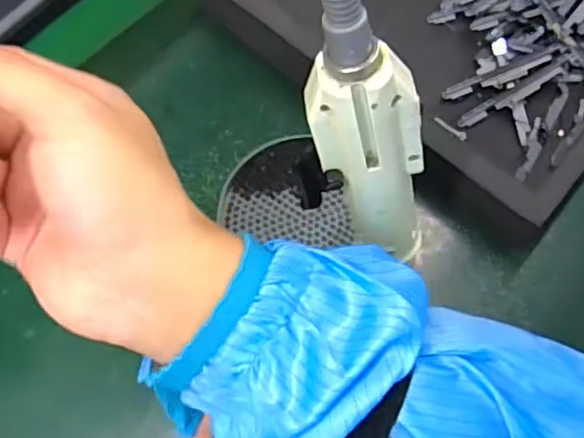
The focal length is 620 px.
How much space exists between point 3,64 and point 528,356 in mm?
218

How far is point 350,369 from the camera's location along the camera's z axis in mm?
206

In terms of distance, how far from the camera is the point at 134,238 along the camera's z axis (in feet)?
0.674

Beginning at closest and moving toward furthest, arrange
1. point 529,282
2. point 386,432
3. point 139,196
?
1. point 139,196
2. point 386,432
3. point 529,282

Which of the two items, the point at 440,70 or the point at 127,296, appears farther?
the point at 440,70

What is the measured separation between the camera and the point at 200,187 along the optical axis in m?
0.419

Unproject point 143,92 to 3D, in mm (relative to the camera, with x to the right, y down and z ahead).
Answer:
(-105, -91, 437)

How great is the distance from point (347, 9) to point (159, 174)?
83 mm

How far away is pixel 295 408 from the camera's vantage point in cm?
21.0

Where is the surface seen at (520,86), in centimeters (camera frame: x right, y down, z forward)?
(15.9, -9.3, 41.6)

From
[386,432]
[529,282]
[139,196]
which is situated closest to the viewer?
[139,196]

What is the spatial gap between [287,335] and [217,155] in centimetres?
23.3

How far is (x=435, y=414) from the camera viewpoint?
234mm

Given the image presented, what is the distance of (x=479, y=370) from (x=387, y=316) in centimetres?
5.0

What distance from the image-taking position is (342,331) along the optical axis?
21.6 centimetres

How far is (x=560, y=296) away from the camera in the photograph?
1.266ft

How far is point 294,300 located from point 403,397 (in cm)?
5.6

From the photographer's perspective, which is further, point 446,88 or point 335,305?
point 446,88

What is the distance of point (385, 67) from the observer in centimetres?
21.5

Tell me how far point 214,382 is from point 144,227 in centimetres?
5.8

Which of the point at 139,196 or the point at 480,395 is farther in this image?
the point at 480,395

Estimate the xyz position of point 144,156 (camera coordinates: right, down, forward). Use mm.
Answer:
(-49, -21, 207)

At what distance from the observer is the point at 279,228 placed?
1.310 feet
